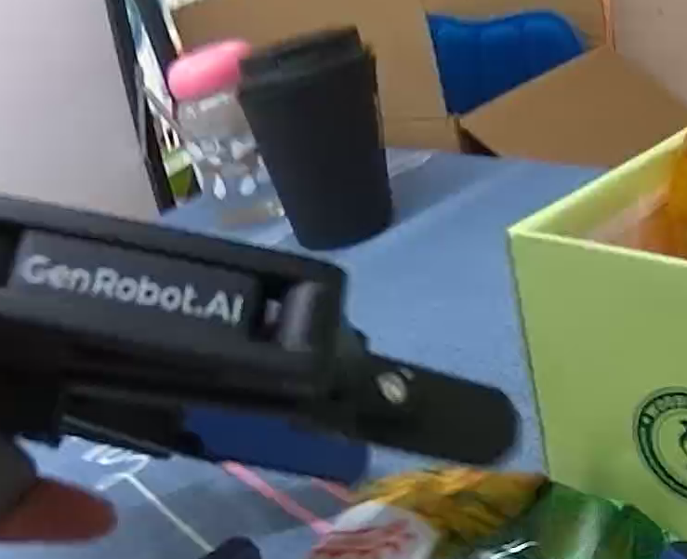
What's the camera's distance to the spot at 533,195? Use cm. 41.5 centimetres
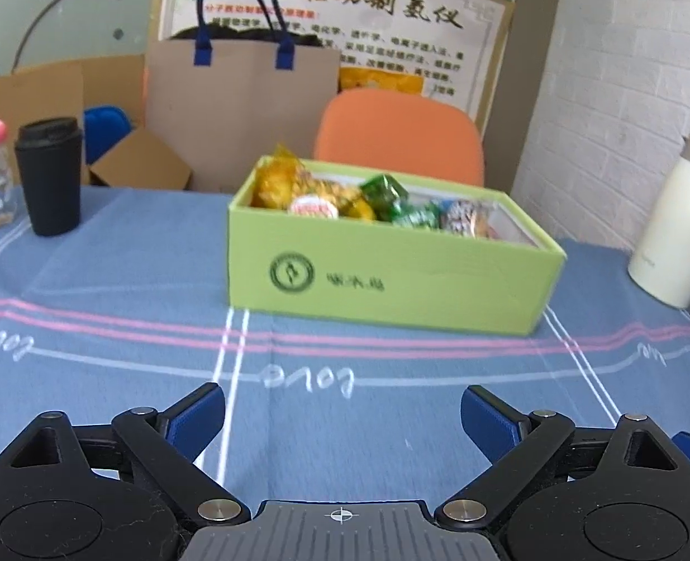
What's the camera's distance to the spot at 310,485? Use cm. 21.5 centimetres
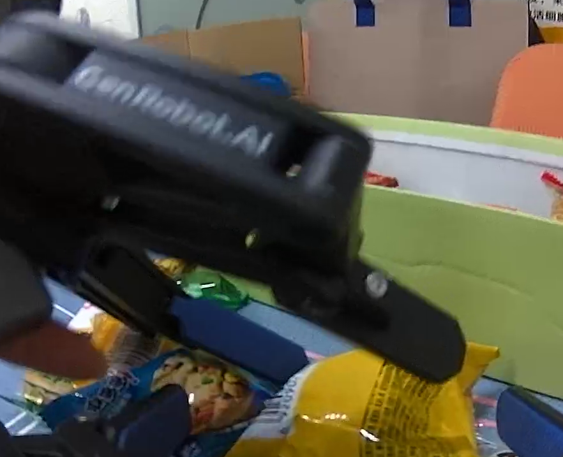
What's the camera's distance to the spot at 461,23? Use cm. 73.7 centimetres
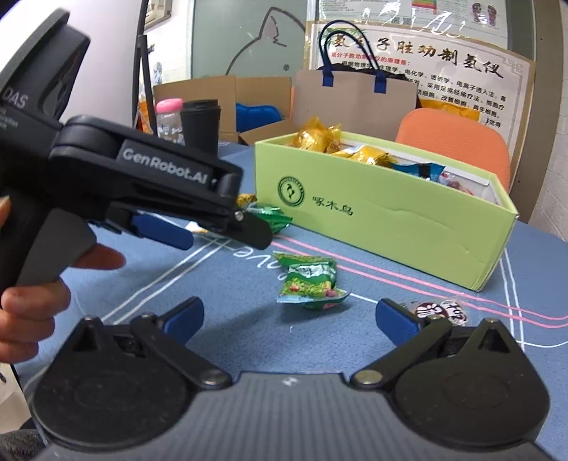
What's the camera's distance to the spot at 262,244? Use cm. 16.0 centimetres
